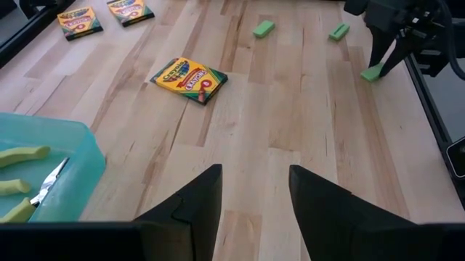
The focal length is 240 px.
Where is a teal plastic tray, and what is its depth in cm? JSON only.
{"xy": [69, 180], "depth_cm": 24.5}
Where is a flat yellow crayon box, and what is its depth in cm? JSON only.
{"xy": [189, 77], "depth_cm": 38.7}
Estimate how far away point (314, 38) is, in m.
0.46
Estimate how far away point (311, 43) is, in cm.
45.3
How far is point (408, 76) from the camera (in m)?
0.40
